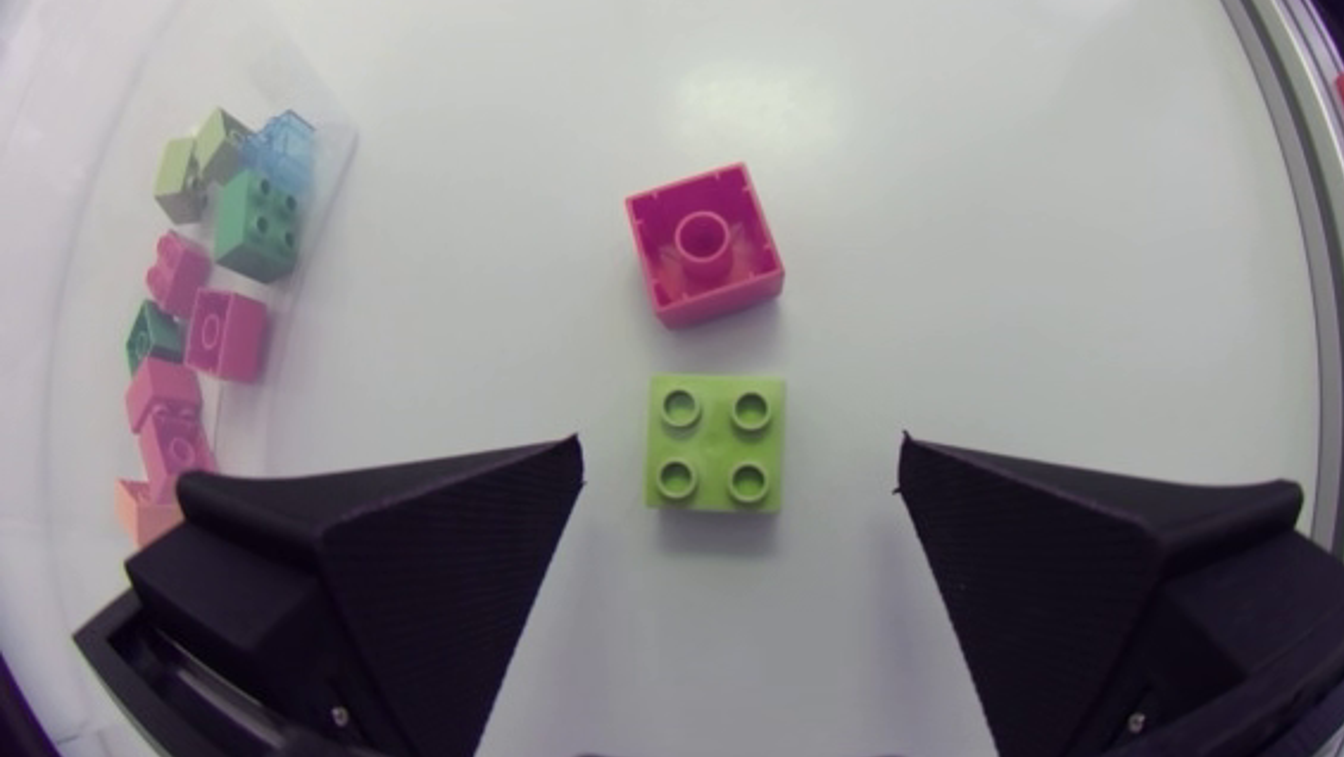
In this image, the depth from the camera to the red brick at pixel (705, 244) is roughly 135 mm.
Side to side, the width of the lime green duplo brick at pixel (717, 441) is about 30 mm.
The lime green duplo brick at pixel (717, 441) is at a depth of 120 mm.
